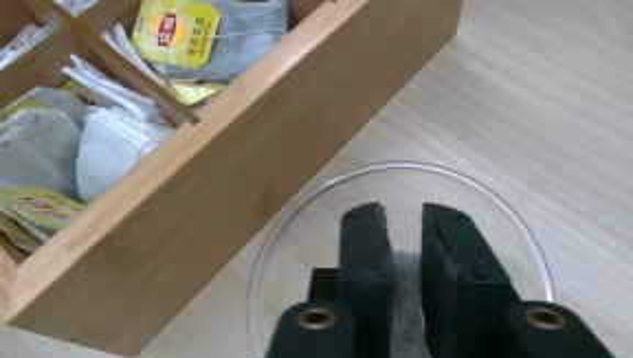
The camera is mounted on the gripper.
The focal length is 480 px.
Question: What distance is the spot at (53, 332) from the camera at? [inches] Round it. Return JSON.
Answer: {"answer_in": 6}

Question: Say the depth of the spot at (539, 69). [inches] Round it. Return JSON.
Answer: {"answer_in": 10}

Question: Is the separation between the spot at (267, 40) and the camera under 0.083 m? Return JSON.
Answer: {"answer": false}

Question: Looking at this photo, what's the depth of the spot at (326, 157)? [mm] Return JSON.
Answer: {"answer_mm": 232}

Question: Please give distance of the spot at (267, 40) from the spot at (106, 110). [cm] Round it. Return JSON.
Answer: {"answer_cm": 7}

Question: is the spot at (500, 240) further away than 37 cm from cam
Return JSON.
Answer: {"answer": false}

